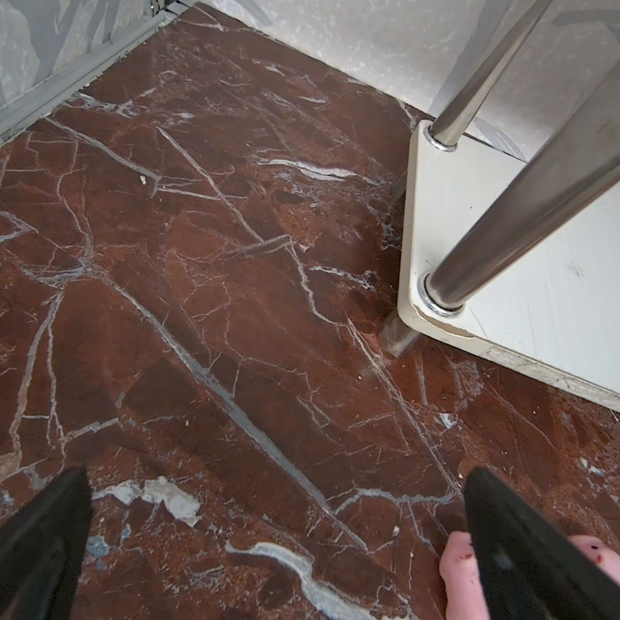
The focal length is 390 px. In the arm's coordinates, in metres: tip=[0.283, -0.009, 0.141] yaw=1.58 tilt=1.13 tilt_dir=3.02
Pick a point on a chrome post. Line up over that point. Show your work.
Chrome post: at (592, 152)
Spot straight below the gripper: (202, 543)
Error right in the image ≈ 0.112 m
Error up in the image ≈ 0.107 m
Image right, in the arm's axes = (cos(yaw), sin(yaw)) = (cos(1.58), sin(1.58)) = (-0.009, 1.000)
Image up, in the arm's axes = (-sin(yaw), cos(yaw)) = (-1.000, -0.009)
Move = error right * image right + error up * image up = 0.112 * (-0.009, 1.000) + 0.107 * (-1.000, -0.009) = (-0.108, 0.111) m
Target = tip + move = (0.283, -0.009) + (-0.108, 0.111) = (0.175, 0.102) m
Distance to move = sqrt((-0.108)^2 + 0.111^2) = 0.155 m
Lined up to begin with (within 0.02 m)? 0.155 >= 0.02, so no
